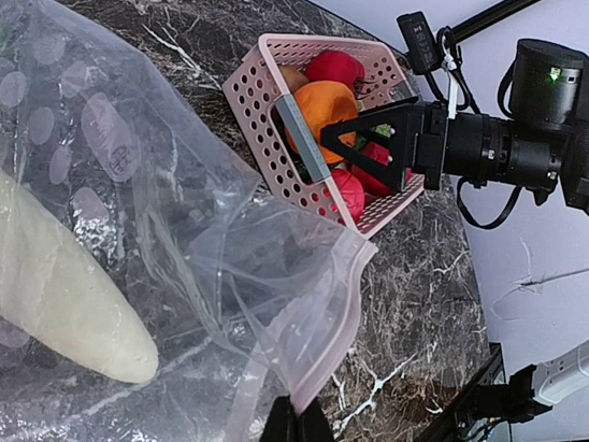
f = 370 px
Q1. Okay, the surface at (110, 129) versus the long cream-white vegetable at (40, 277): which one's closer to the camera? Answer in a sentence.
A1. For the surface at (110, 129) versus the long cream-white vegetable at (40, 277), closer to the camera is the long cream-white vegetable at (40, 277).

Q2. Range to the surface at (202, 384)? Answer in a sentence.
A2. The surface at (202, 384) sits 10.7 inches from the camera.

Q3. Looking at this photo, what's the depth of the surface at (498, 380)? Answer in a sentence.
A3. The surface at (498, 380) lies at roughly 26.4 inches from the camera.

